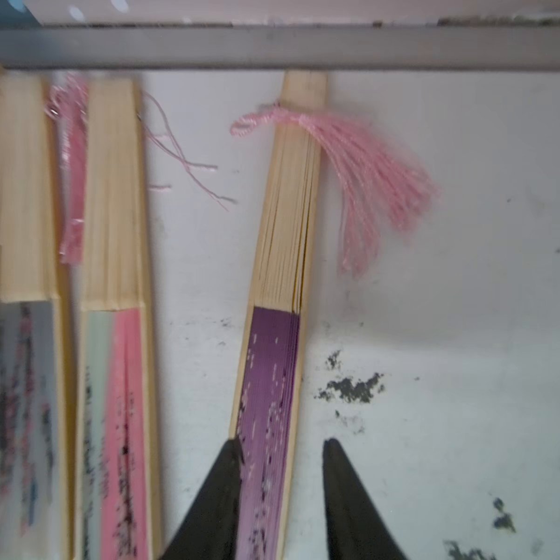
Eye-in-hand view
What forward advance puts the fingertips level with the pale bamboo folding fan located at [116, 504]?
1.5 centimetres
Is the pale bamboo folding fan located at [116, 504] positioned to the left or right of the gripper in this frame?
left
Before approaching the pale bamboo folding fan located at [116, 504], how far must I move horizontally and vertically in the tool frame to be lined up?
left 7.0 centimetres; down 5.1 centimetres
